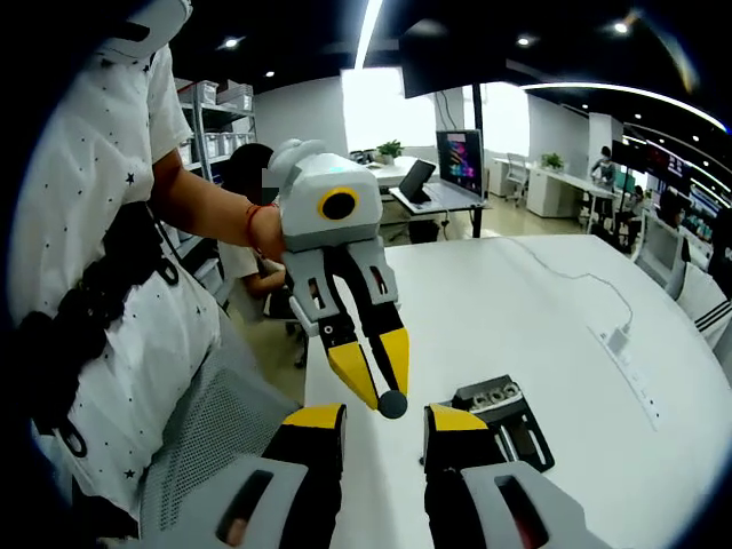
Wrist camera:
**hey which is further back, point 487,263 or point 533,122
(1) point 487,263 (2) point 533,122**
(2) point 533,122

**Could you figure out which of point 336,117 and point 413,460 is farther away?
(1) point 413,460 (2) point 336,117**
(2) point 336,117

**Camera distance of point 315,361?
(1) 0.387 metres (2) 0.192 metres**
(1) 0.387 metres

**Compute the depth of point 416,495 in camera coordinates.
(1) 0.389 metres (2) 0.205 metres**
(2) 0.205 metres

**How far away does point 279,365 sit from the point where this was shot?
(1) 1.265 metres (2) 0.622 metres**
(1) 1.265 metres

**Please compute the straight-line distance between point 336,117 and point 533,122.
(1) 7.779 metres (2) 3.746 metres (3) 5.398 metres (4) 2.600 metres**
(2) 3.746 metres

